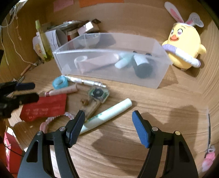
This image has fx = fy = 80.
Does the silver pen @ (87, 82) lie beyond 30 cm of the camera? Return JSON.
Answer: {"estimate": false}
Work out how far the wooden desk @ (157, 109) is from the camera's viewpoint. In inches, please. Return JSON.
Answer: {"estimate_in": 5.4}
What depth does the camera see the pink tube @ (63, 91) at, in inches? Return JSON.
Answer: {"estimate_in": 6.5}
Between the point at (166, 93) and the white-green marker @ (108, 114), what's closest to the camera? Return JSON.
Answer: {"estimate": "white-green marker @ (108, 114)"}
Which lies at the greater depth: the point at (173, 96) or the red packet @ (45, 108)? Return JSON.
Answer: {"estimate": "point at (173, 96)"}
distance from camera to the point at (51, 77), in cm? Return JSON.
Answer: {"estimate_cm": 22.3}
